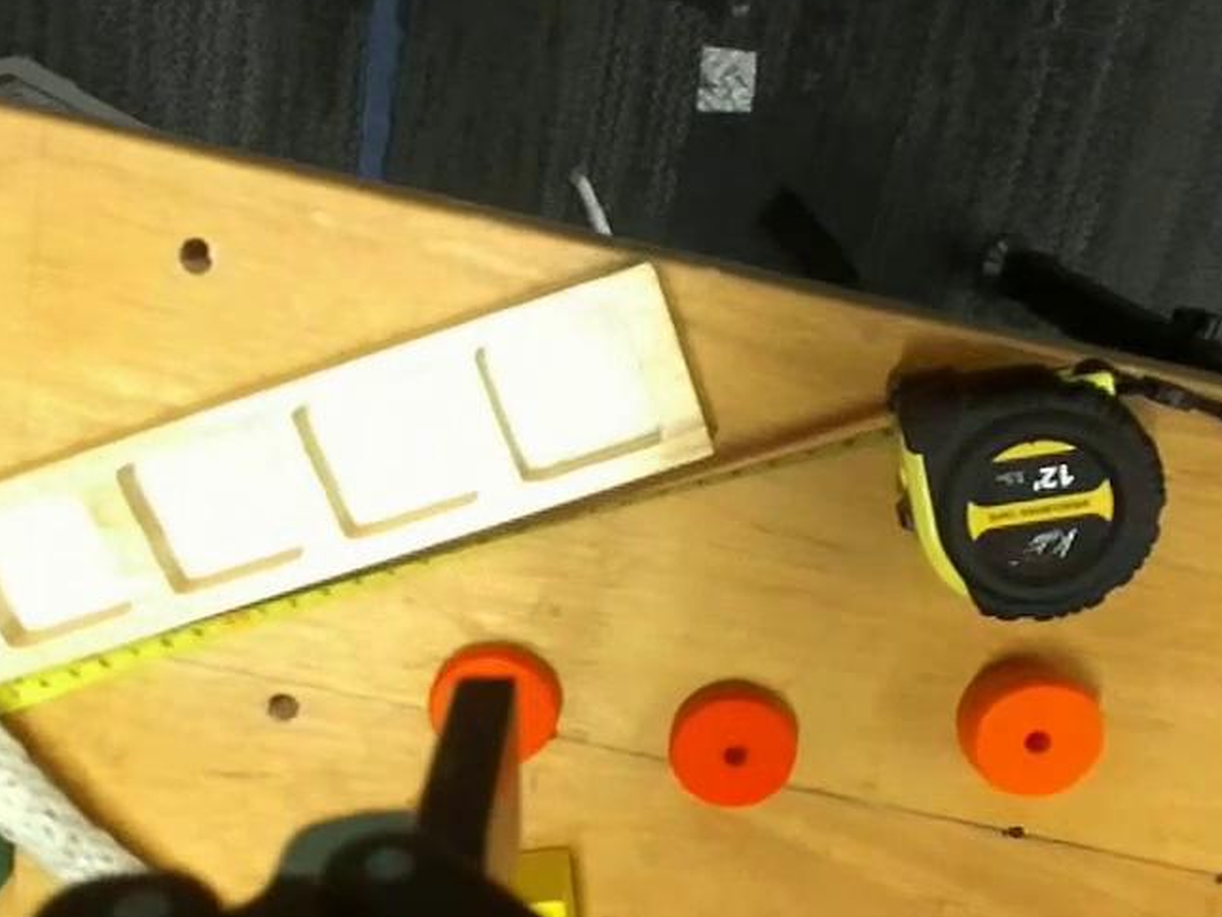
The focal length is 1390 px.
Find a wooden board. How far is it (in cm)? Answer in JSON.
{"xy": [302, 478], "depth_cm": 37.3}
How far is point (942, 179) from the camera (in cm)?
118.9
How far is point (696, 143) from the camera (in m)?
1.192
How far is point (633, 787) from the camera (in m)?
0.412
